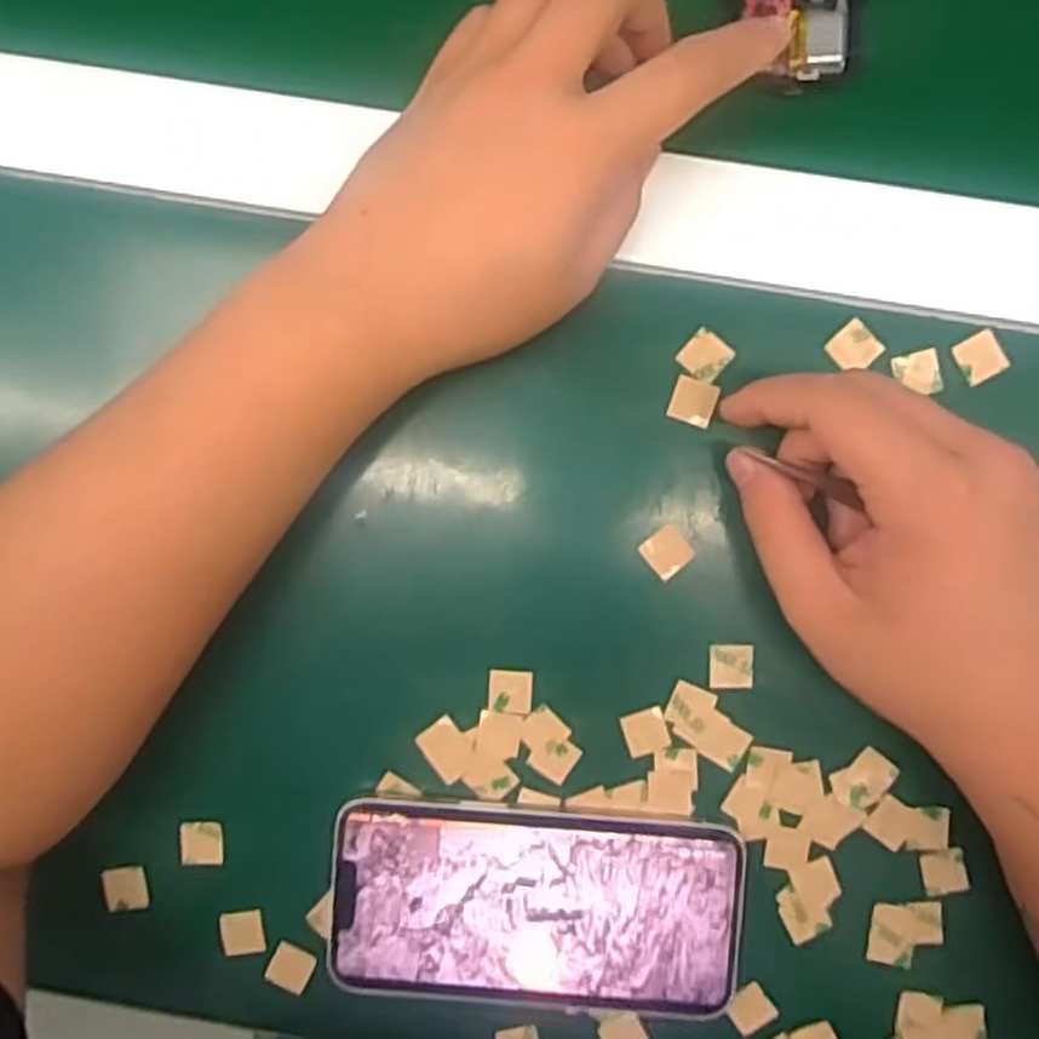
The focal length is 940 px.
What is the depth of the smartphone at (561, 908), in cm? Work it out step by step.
Opposite edges: (331, 892), (739, 923)
Actual span parallel to the image plane: about 14.8 cm
Span in pixels = sqrt((739 - 331)^2 + (923 - 892)^2) = 409 px
Distance from the camera = focal length * actual span / span in pixels = 940 * 14.8 / 409 = 34.0 cm
